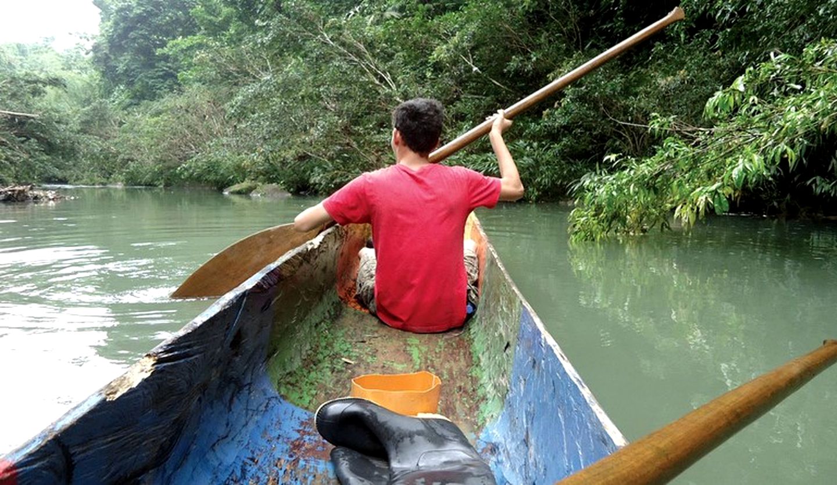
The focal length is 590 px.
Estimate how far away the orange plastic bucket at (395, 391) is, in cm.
170.8
